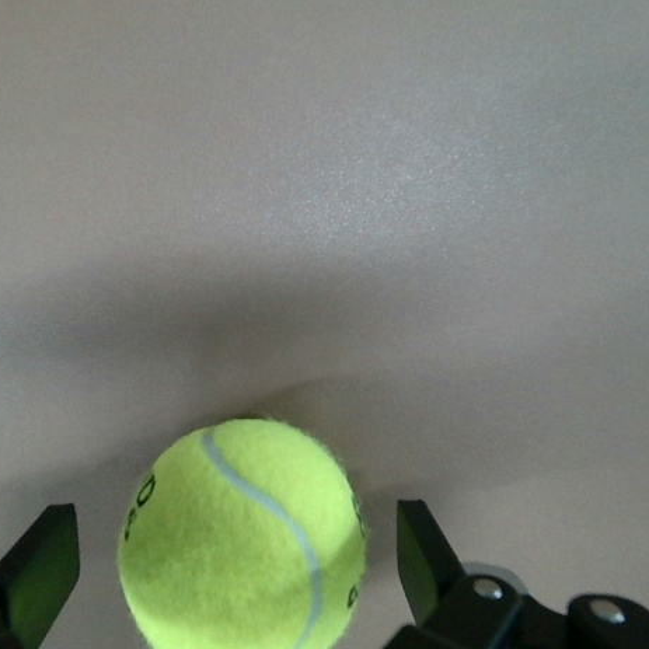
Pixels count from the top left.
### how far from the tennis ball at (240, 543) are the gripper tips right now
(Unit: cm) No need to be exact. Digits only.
4

